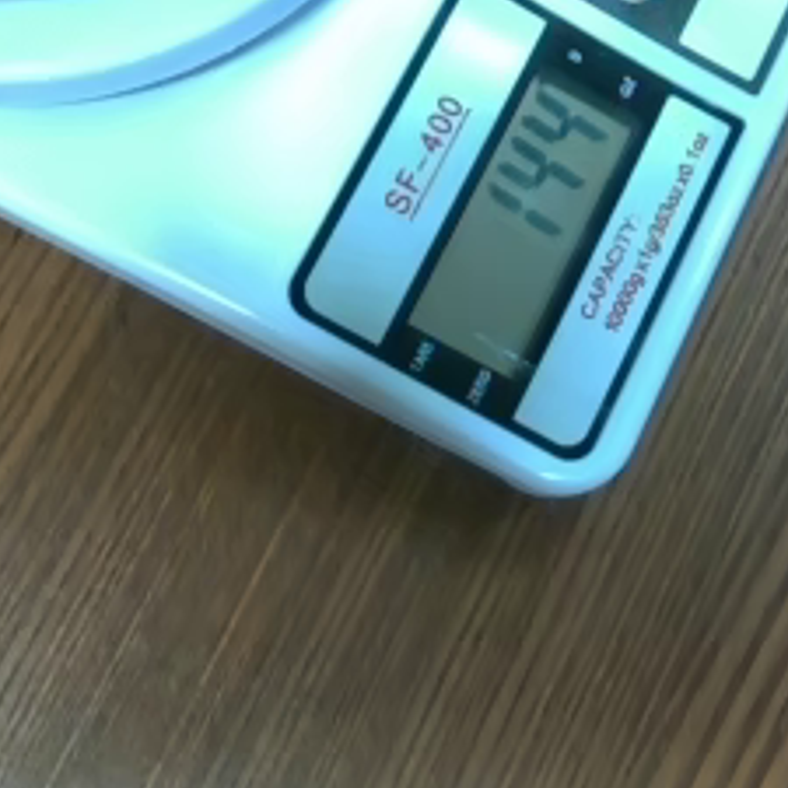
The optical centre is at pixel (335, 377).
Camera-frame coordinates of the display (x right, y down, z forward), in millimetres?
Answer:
(29, -18, 186)
